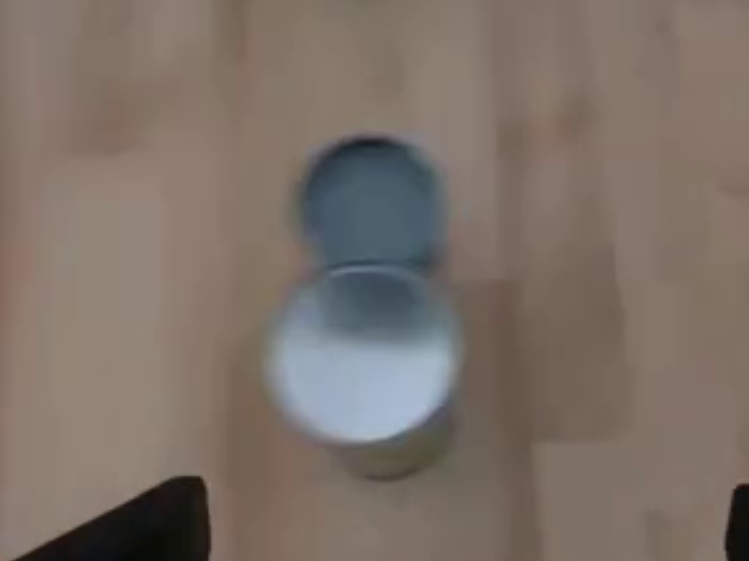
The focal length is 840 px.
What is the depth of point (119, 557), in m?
0.079
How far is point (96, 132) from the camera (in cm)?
42.7
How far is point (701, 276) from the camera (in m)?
0.395
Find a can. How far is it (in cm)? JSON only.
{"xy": [364, 358], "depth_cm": 29.5}
